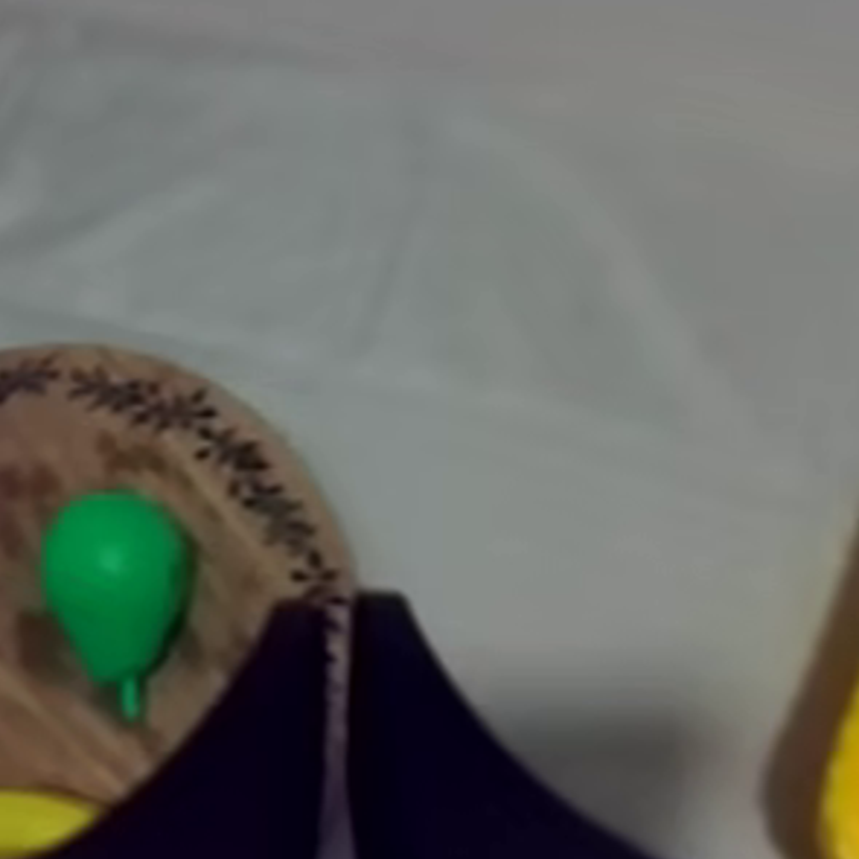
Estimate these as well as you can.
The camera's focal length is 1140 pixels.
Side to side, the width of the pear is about 6.0 centimeters.
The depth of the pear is 42.6 centimeters.
